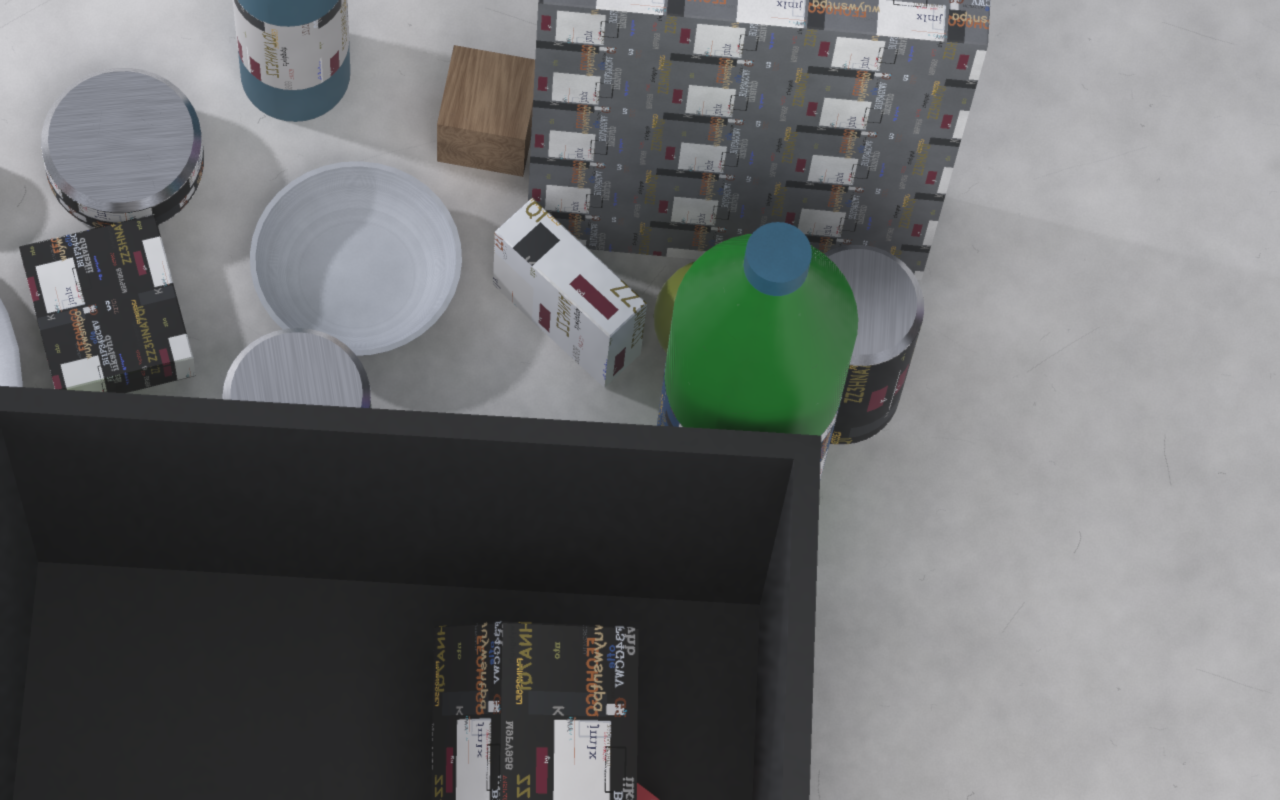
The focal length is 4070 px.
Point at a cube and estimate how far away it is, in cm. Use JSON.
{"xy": [486, 111], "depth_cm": 216.5}
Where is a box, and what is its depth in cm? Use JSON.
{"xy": [752, 119], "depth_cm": 202.4}
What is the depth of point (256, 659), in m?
2.095
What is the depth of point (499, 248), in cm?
212.8
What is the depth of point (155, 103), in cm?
217.2
